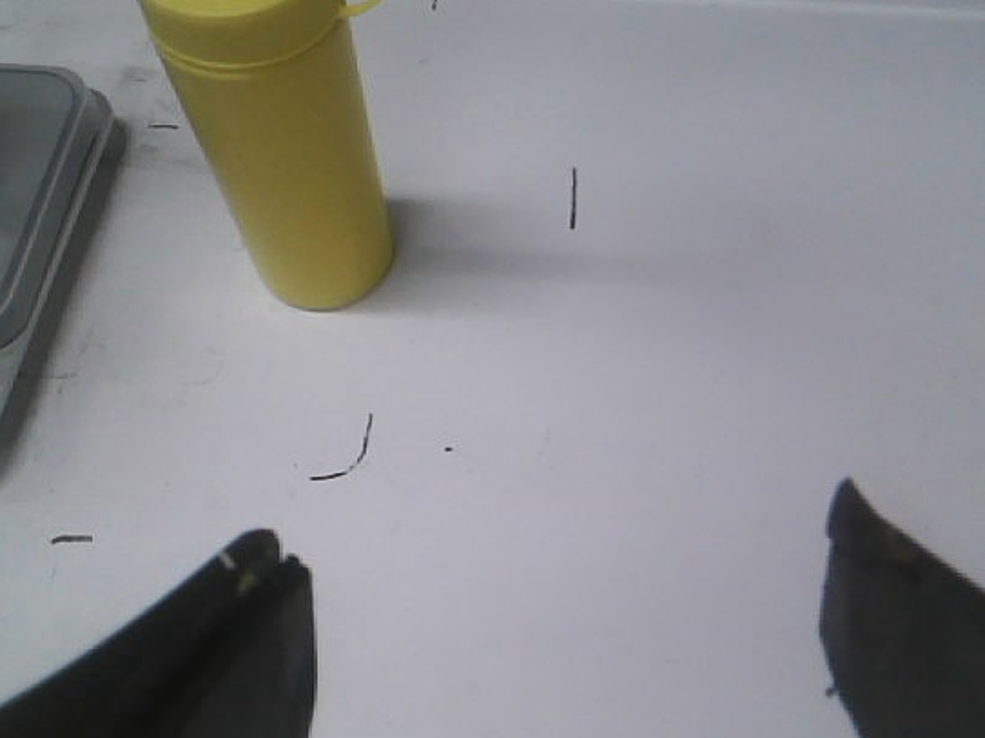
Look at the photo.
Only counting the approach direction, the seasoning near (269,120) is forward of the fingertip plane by 20.5 centimetres.
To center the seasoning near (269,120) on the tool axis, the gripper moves 9.6 centimetres to the left and 3.6 centimetres up.
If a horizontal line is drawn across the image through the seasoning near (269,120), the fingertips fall below it.
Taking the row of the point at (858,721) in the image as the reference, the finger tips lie above it.
